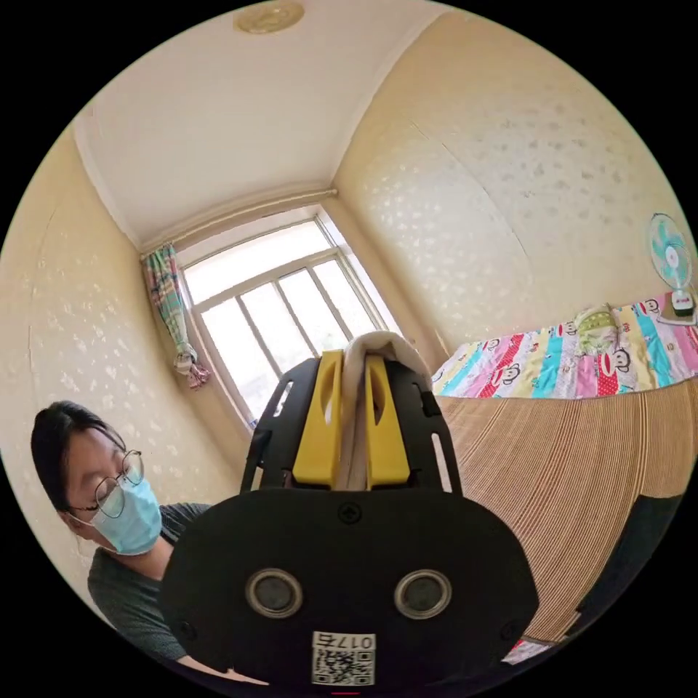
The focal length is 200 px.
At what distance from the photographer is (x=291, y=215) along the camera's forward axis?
1952mm

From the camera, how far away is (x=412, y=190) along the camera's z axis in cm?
134.2

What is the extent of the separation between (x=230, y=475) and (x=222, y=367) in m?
0.927

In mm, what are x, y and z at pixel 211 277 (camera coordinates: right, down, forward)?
(-1453, -832, 1782)

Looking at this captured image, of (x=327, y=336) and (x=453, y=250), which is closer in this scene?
(x=453, y=250)

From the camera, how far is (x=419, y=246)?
1649 mm

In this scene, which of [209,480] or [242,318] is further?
[242,318]

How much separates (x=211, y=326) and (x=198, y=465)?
1273 millimetres

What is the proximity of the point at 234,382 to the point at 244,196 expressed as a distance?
6.269 ft

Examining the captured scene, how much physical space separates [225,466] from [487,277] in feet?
8.265

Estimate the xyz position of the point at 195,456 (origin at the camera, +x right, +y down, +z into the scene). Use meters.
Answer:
(-1.009, 0.662, 1.014)

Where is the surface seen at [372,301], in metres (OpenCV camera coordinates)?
(0.263, -0.602, 2.195)

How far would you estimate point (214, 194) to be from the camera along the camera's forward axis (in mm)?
1337

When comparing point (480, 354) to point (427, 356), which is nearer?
point (480, 354)

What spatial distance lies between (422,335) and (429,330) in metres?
0.106

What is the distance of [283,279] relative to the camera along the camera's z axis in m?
2.000

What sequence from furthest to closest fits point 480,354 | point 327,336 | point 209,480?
point 327,336
point 480,354
point 209,480

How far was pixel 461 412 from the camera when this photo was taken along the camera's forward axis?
38.88 inches

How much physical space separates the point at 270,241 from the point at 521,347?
102.08 inches

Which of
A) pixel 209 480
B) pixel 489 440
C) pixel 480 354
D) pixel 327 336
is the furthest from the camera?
pixel 327 336

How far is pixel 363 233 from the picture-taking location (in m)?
2.096

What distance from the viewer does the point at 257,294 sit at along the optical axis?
6.236ft

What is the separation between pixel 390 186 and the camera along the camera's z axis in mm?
1469
